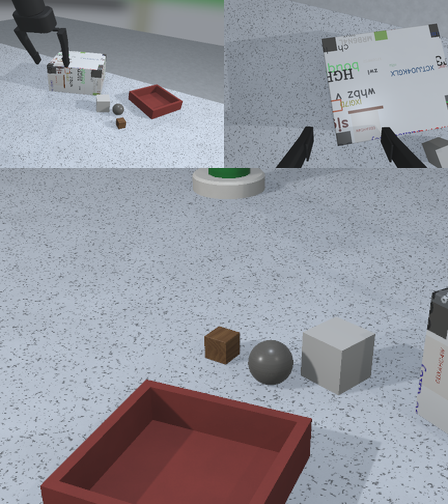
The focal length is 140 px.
How far sideways must you move the gripper to be aligned with the block at pixel (x=437, y=152)? Reply in plain English. Seen from the wrist camera, the block at pixel (x=437, y=152) is offset from the fingertips by 0.146 m right.
In the wrist cam view, is the block at pixel (x=437, y=152) up or down from where the gripper points, and by how much? Reply in plain English. Seen from the wrist camera, the block at pixel (x=437, y=152) sits off the gripper axis vertically, at 0.060 m down.
Along the approach vector, what's the offset from the TCP to the block at pixel (x=437, y=152)? Reply in plain English. Moving straight along its axis, the tool tip reaches the level of the block at pixel (x=437, y=152) after 0.043 m.
